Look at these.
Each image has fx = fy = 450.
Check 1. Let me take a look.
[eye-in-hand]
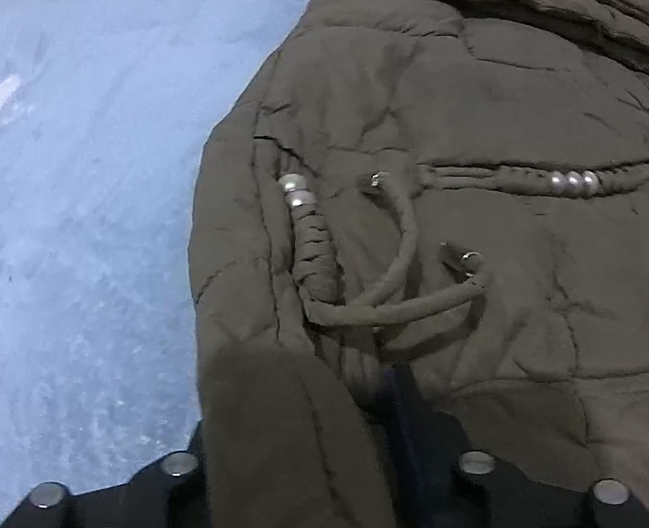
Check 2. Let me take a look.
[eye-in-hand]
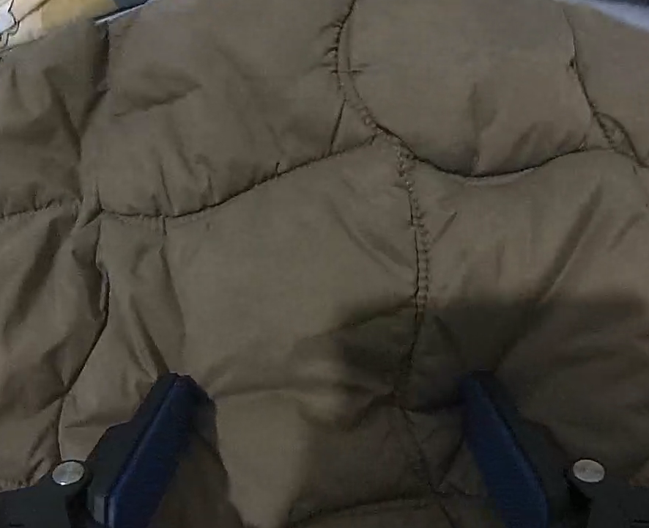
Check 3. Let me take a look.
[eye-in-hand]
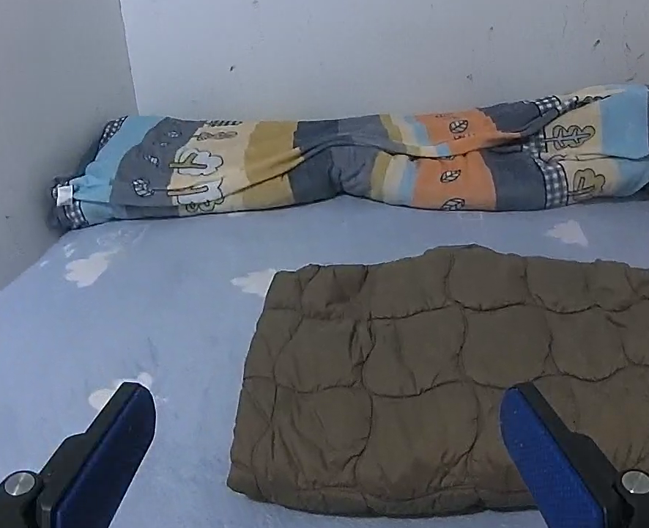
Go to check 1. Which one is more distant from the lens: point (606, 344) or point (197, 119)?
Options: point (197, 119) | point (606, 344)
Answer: point (197, 119)
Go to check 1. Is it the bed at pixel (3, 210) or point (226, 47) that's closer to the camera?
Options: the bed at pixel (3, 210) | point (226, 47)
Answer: the bed at pixel (3, 210)
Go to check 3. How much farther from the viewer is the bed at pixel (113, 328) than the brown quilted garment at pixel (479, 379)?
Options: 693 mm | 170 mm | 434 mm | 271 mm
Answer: 271 mm
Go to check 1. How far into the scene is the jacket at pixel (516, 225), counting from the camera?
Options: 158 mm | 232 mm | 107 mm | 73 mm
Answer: 158 mm
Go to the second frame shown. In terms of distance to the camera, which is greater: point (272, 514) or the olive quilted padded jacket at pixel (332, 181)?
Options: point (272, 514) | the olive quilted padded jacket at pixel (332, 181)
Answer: the olive quilted padded jacket at pixel (332, 181)
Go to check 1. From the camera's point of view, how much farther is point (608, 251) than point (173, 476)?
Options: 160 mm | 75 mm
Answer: 75 mm
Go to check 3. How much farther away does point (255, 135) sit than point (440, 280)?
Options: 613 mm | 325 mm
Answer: 613 mm
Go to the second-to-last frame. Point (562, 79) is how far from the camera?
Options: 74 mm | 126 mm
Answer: 126 mm
